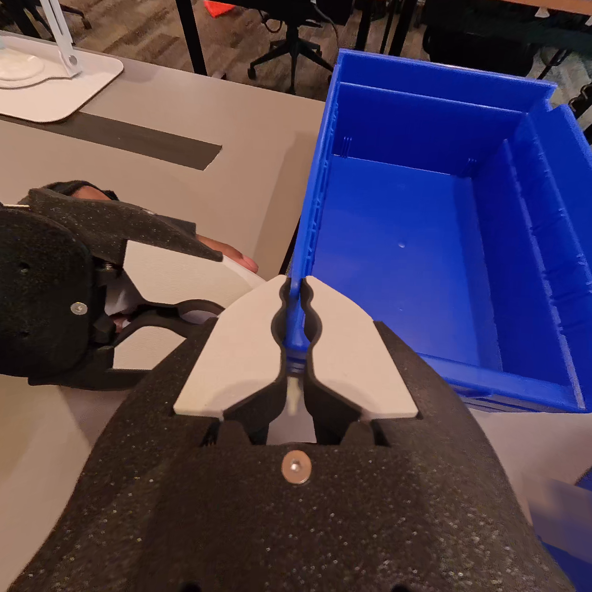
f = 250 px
Which is the closer of the two, the spot at (515, 23) or the spot at (208, 86)?
the spot at (208, 86)
Is the distance from the camera to the spot at (255, 172) greater than the distance to the spot at (547, 456)? (Y/N)
Y
camera to the spot at (76, 103) distance pls
32.3cm
The spot at (268, 214) and the spot at (255, 172): distance?
6.5cm
At what distance from the camera does the spot at (268, 214) appear?
26.4cm
